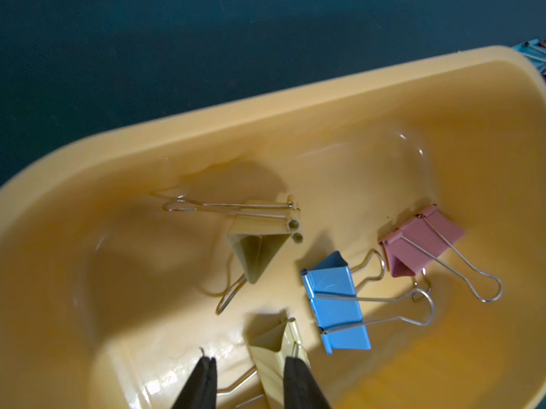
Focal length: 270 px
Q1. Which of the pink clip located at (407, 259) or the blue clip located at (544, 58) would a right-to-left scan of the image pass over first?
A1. the blue clip

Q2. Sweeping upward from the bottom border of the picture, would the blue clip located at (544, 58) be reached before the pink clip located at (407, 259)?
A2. no

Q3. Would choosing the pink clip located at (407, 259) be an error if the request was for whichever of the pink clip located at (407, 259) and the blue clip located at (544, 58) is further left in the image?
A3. no

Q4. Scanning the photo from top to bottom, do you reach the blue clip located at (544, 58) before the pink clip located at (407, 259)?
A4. yes

